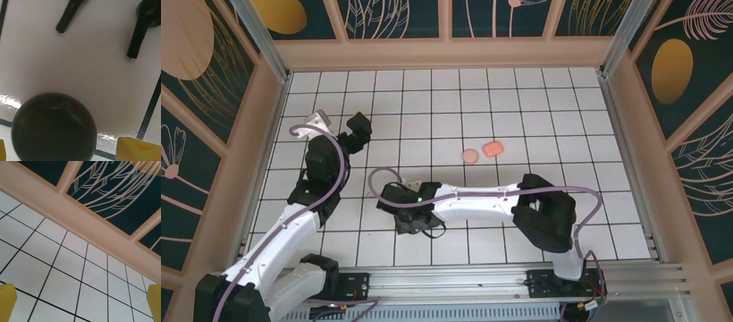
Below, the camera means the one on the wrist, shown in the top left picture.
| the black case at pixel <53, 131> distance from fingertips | 1.5 cm |
